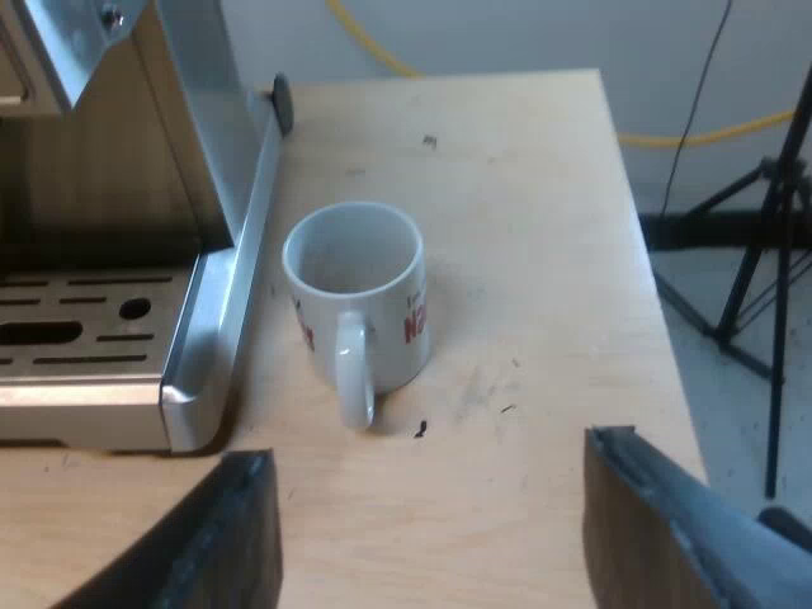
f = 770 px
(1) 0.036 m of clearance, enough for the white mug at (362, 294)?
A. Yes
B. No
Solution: B
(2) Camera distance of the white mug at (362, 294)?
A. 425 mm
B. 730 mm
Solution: A
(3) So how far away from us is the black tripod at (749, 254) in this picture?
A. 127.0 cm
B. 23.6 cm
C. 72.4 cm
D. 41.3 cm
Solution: A
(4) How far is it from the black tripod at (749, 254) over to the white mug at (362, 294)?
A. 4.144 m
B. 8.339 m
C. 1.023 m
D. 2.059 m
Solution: C
